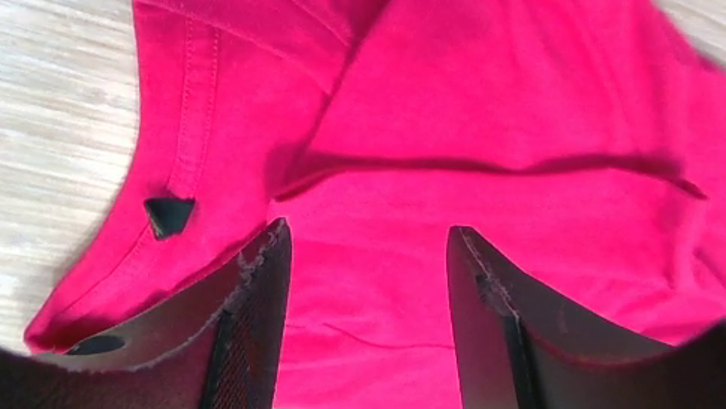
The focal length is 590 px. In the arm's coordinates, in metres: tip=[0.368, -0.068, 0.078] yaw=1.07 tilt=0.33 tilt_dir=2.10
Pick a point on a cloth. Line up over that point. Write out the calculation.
Cloth: pixel (412, 42)
Spot straight below the gripper: (343, 116)
Error right in the image ≈ 0.022 m
Error up in the image ≈ 0.026 m
Image right, in the arm's axes = (cos(yaw), sin(yaw)) = (cos(1.07), sin(1.07)) = (0.480, 0.877)
Image up, in the arm's axes = (-sin(yaw), cos(yaw)) = (-0.877, 0.480)
Move = error right * image right + error up * image up = 0.022 * (0.480, 0.877) + 0.026 * (-0.877, 0.480) = (-0.012, 0.032) m
Target = tip + move = (0.368, -0.068) + (-0.012, 0.032) = (0.356, -0.036) m
Length of the move = sqrt((-0.012)^2 + 0.032^2) = 0.034 m
Lined up to begin with (within 0.02 m)? 0.034 >= 0.02, so no
